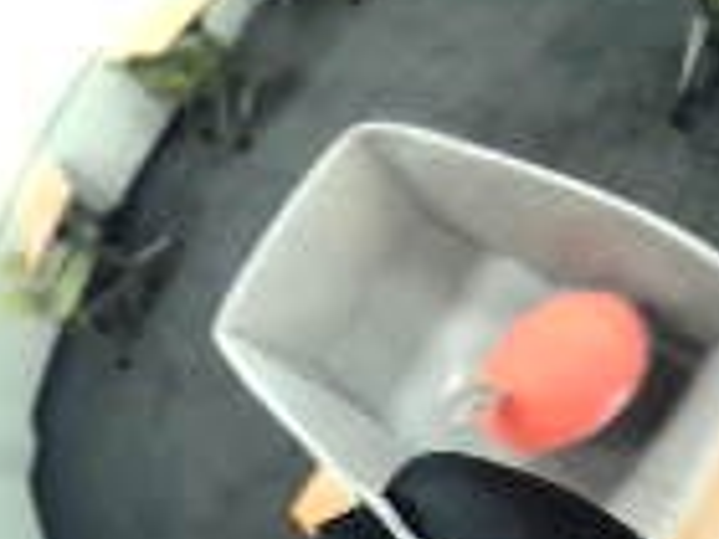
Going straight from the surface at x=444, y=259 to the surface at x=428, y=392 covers 150mm.
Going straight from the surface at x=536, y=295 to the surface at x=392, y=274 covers 157mm.
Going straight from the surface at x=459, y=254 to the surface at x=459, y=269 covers 18mm.
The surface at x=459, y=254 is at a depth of 449mm.
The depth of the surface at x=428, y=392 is 422mm.
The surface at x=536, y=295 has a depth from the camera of 405mm.
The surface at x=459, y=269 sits 449mm from the camera.
